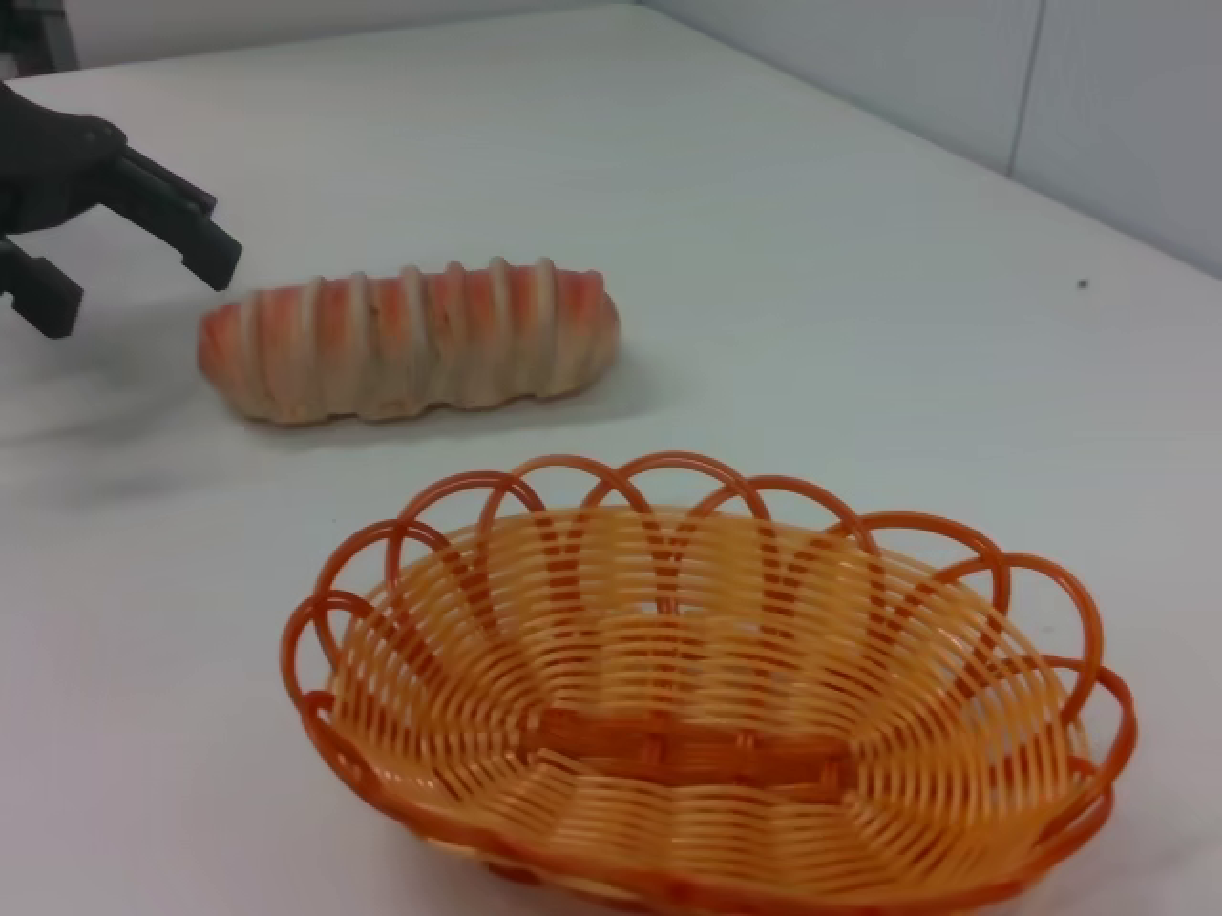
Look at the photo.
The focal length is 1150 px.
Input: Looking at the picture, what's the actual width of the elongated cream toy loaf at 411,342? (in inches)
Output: 2.0 in
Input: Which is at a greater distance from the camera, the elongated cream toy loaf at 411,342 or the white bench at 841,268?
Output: The white bench
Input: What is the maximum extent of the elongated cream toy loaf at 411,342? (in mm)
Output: 144 mm
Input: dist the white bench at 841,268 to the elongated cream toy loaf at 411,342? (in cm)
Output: 21.1 cm
